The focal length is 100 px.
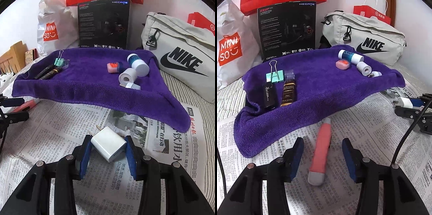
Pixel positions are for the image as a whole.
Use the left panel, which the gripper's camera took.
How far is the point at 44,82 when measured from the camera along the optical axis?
0.154 metres

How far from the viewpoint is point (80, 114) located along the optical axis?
15.2cm

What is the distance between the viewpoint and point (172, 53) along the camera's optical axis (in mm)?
206

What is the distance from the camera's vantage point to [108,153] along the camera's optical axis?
9.1 cm

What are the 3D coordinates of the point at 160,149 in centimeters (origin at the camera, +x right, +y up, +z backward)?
(7.0, -5.4, -11.3)

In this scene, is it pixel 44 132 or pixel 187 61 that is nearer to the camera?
pixel 44 132

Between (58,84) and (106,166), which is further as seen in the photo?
(58,84)

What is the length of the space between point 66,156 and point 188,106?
0.217 m

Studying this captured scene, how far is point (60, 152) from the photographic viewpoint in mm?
108

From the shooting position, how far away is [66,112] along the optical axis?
0.155m

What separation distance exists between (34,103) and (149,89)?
0.229 metres

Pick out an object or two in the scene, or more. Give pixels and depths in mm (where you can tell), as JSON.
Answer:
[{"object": "striped bed cover", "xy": [213, 132]}, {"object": "towel", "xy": [89, 82], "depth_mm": 141}, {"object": "white plug charger", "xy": [108, 145], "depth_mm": 97}]

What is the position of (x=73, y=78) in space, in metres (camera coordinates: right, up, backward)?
(-0.075, 0.064, -0.213)

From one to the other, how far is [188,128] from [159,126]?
52mm

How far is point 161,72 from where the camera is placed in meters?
0.264

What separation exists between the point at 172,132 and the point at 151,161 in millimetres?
87

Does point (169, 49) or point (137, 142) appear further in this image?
point (169, 49)

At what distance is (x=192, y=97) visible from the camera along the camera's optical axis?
0.191m
